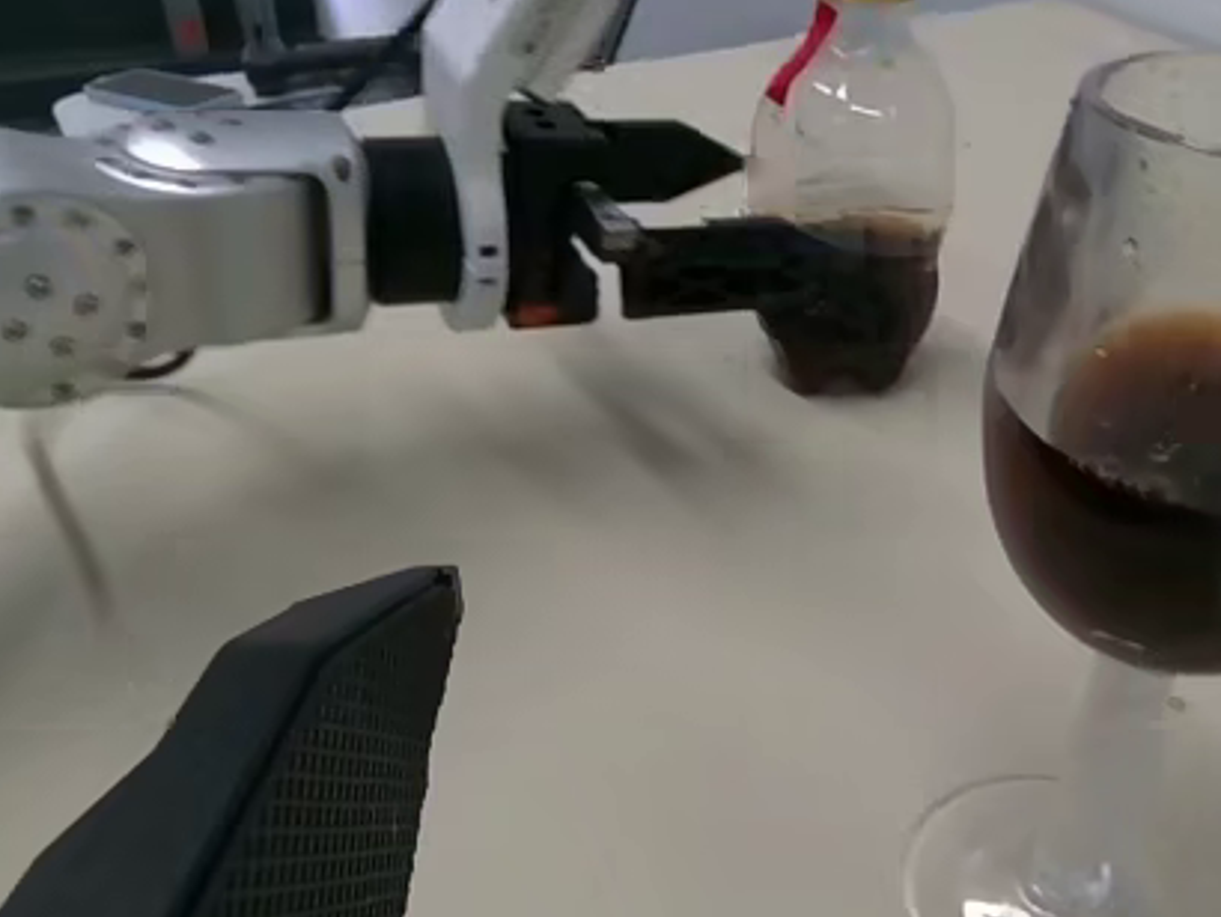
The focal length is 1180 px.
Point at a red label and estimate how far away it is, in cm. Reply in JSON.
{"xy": [823, 13], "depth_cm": 38.3}
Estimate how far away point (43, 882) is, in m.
0.060
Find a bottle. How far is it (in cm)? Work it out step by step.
Location: (850, 162)
Opposite edges: (748, 163), (951, 163)
Size in the image = 951 - 748 = 203 px
Actual size ~ 6.8 cm
Depth = focal length * actual size / size in the image = 1180 * 6.8 / 203 = 39.5 cm
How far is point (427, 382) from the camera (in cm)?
42.0
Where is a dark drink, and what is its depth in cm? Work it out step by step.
Location: (850, 334)
Opposite edges: (842, 392), (857, 219)
Size in the image = sqrt((857 - 842)**2 + (392 - 219)**2) = 174 px
Actual size ~ 6.2 cm
Depth = focal length * actual size / size in the image = 1180 * 6.2 / 174 = 42.0 cm
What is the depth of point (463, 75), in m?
0.305
